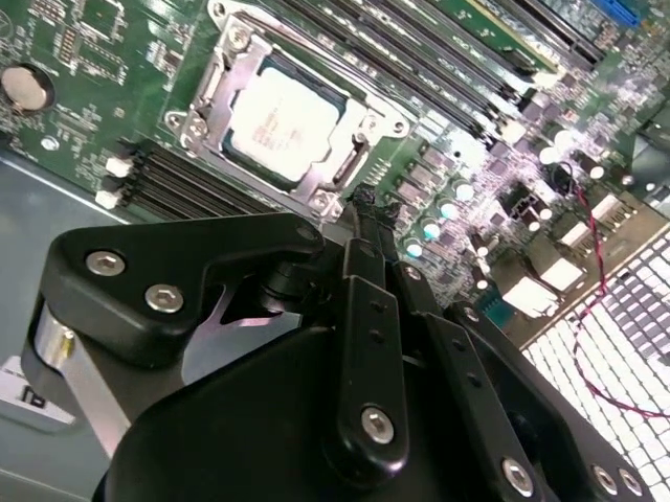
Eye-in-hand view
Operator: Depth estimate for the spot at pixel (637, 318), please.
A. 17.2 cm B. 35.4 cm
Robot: A
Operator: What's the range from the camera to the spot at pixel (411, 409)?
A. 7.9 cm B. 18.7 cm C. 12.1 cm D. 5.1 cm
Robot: A
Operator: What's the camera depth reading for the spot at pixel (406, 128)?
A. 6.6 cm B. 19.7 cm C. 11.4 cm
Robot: B
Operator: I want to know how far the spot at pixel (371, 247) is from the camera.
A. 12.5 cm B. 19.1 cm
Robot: A
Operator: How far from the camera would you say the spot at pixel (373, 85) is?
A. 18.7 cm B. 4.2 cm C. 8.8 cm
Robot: A
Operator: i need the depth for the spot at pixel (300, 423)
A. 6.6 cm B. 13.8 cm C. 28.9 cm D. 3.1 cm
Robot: A
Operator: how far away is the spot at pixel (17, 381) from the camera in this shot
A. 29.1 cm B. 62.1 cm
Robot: A
